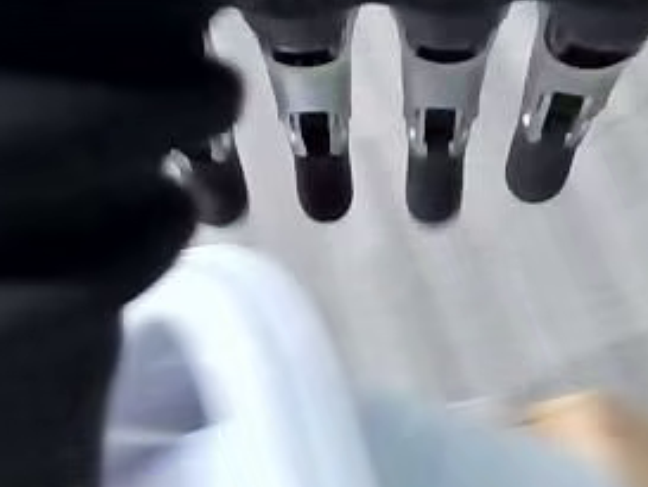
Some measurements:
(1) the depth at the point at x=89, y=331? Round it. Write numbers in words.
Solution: three inches
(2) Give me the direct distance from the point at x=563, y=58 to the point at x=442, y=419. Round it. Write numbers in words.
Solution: six inches
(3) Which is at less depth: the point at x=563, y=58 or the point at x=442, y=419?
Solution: the point at x=563, y=58
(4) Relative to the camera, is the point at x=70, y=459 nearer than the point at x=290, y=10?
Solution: yes
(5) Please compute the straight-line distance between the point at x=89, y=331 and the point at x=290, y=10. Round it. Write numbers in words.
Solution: two inches
